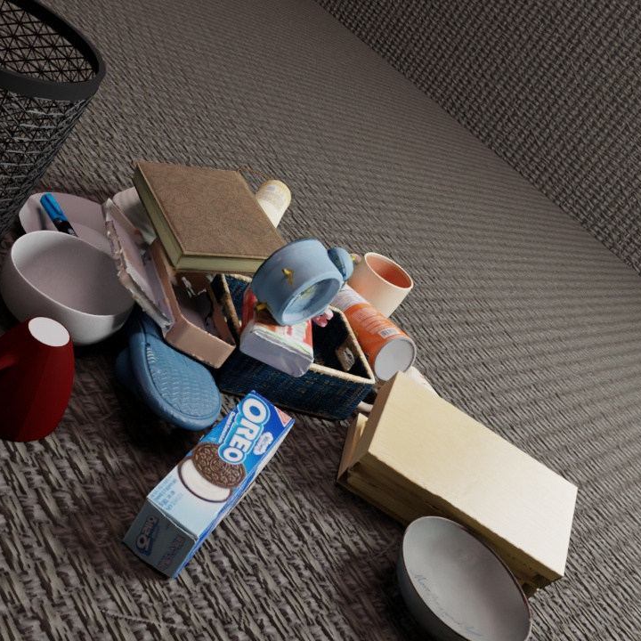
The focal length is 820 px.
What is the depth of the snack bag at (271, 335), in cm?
88.1
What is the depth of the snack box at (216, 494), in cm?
74.5
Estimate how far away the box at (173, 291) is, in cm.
88.1
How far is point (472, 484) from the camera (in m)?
0.850
